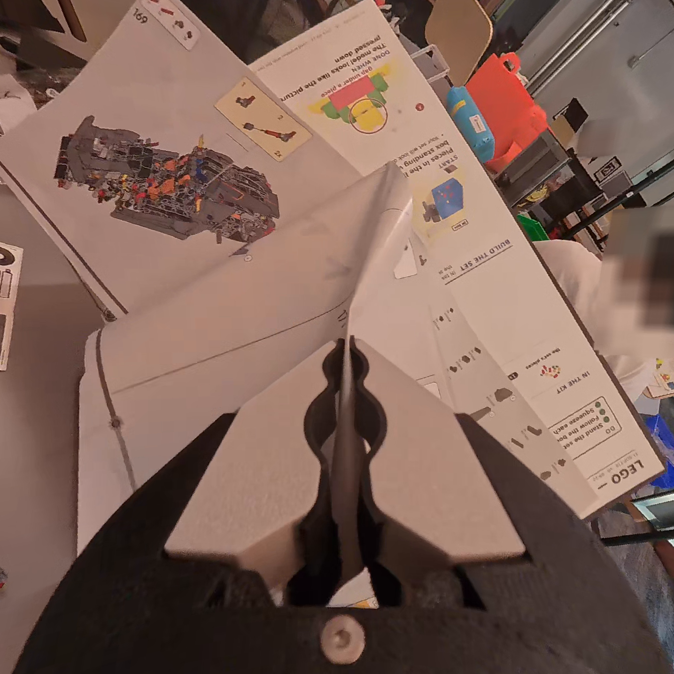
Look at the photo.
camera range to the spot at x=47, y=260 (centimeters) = 44.8
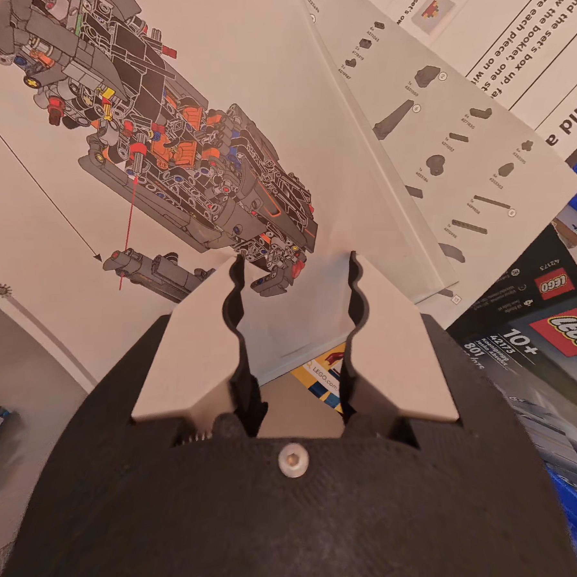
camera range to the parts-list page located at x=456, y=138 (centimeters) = 13.5
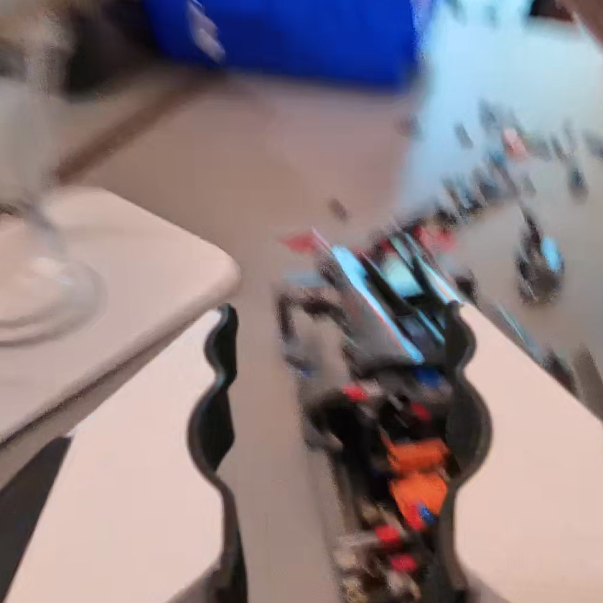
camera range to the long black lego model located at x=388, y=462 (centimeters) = 24.4
